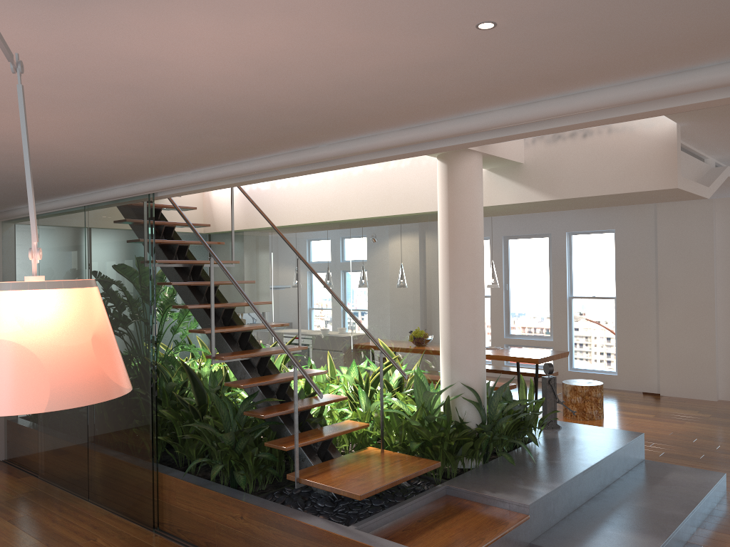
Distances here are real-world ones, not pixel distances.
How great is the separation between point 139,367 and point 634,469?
3.83 metres

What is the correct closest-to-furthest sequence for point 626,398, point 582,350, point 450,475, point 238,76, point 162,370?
point 238,76
point 450,475
point 162,370
point 626,398
point 582,350

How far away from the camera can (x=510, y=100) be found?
7.67ft

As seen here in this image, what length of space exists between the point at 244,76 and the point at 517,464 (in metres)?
3.42

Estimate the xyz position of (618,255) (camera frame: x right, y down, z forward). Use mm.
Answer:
(3679, -264, 9178)

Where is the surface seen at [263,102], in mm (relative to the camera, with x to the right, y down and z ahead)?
(-374, -628, 2326)

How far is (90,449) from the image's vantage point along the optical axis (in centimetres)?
483

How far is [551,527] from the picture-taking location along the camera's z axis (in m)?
3.86

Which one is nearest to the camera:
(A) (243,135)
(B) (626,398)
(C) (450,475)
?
(A) (243,135)

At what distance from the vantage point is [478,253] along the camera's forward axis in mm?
4485

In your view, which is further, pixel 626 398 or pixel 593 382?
pixel 626 398

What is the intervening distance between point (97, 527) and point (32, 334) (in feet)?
12.5

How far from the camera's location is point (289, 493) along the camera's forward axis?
3.97 m

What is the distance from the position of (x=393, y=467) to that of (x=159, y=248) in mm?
2619

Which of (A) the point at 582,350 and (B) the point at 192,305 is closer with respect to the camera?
(B) the point at 192,305

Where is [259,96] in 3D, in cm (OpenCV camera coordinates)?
(-37, -63, 224)

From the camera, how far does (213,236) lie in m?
7.90

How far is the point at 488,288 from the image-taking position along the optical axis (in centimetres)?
1070

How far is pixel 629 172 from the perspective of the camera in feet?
14.7

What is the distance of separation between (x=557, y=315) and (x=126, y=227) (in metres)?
7.15

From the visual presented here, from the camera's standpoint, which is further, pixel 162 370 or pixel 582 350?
pixel 582 350

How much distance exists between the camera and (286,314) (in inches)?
277

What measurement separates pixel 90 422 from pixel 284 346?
2.08 meters
